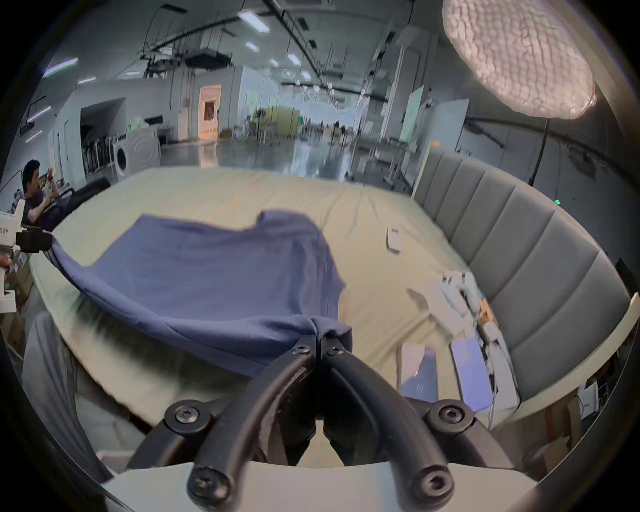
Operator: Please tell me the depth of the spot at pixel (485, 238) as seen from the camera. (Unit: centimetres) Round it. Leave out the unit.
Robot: 46
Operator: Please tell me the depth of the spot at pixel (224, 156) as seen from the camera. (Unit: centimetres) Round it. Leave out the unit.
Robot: 347
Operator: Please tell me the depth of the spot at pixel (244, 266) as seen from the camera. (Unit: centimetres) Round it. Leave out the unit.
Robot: 40
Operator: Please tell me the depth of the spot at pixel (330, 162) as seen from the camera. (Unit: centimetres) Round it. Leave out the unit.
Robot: 387
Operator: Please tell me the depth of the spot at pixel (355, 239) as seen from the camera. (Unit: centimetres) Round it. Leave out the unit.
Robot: 55
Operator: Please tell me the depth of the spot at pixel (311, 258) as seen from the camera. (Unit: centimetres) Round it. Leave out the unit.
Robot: 44
